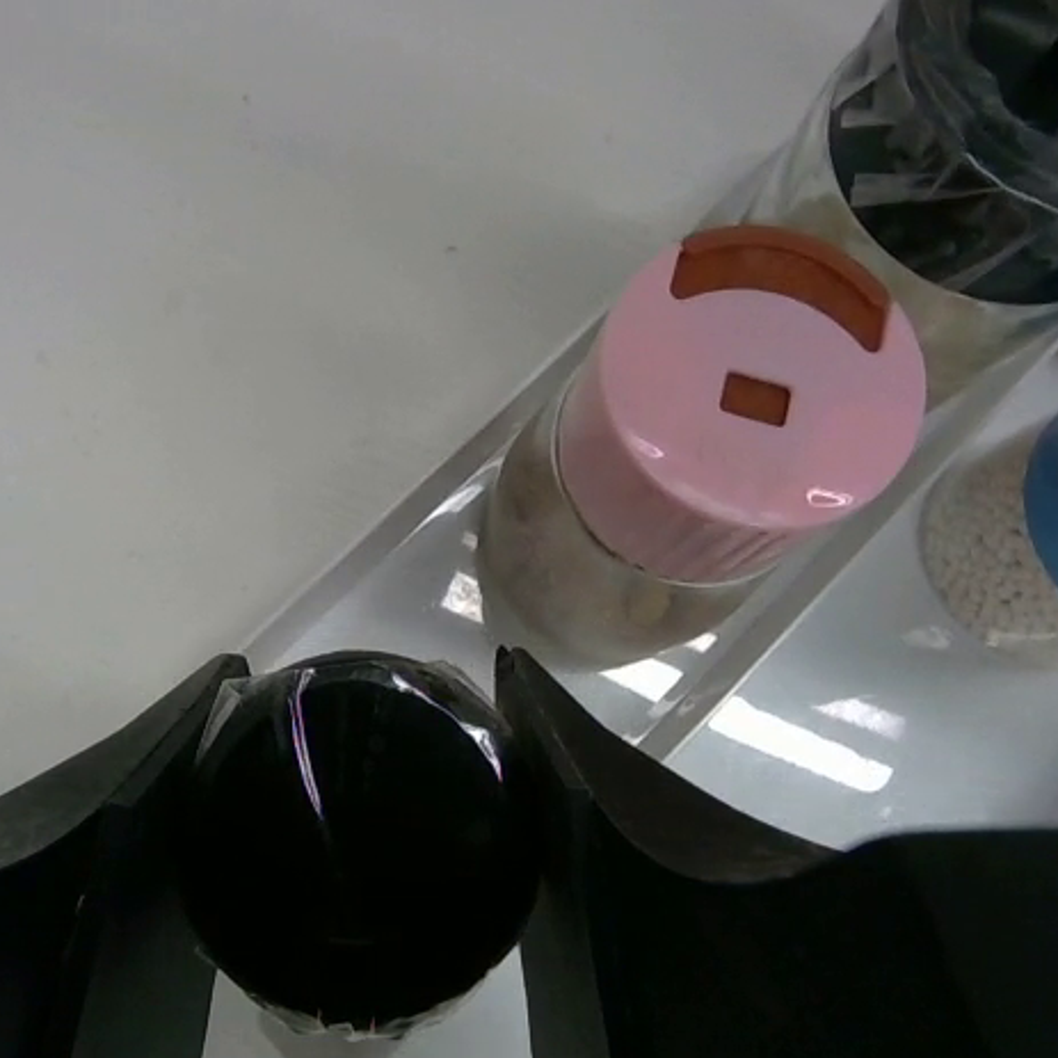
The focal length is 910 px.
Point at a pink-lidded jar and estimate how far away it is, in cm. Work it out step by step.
Location: (746, 401)
Endpoints: (596, 344), (774, 562)
Apparent size = √((774 − 596)² + (562 − 344)²) = 281 px
True size ≈ 4.2 cm
Distance = focal length × true size ÷ apparent size = 910 × 4.2 ÷ 281 = 13.6 cm
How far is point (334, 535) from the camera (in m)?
0.235
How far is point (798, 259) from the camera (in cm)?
13.0
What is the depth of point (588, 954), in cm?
7.6
